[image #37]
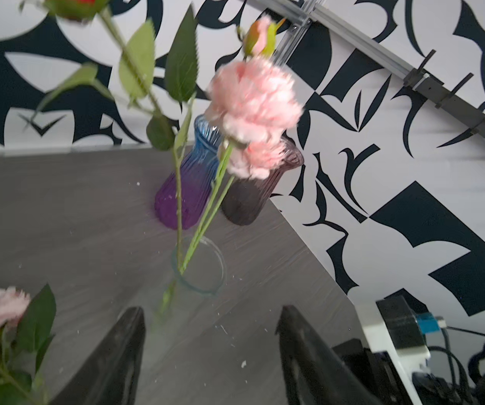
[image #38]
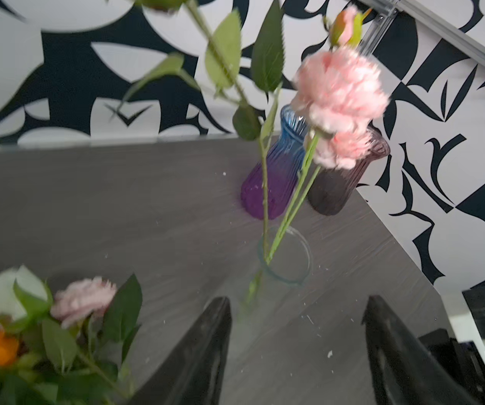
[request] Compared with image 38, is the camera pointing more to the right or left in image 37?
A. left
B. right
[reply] B.
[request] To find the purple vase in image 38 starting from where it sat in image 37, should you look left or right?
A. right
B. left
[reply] A.
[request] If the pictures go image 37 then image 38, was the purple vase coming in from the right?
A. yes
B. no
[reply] B.
